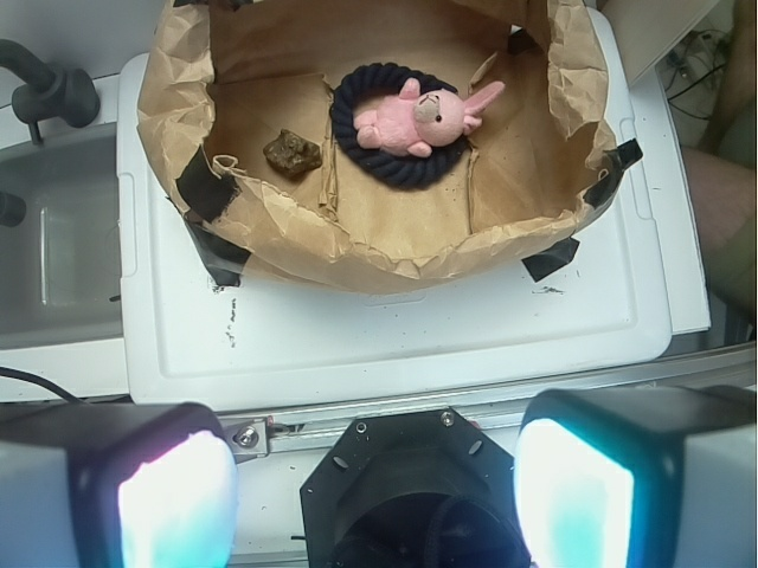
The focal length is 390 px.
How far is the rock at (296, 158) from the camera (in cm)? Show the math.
Actual size ≈ 3.8 cm
Opposite edges: (268, 143), (315, 168)
Apparent size = √((315 - 268)² + (168 - 143)²) = 53 px
Distance from the camera = focal length · actual size / apparent size = 390 · 3.8 / 53 = 28.0 cm
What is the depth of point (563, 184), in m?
0.276
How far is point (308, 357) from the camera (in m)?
0.286
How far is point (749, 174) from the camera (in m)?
0.387
